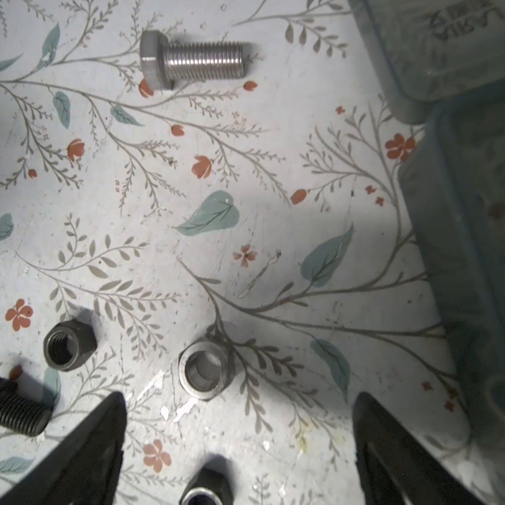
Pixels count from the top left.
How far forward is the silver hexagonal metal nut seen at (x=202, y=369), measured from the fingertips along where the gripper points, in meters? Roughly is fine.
0.04 m.
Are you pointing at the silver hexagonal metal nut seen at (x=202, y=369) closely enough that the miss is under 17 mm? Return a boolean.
False
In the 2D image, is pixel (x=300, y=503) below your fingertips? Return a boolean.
True.
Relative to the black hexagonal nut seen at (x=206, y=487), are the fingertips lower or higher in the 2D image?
Higher.
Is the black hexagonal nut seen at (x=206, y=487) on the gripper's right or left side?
Left.
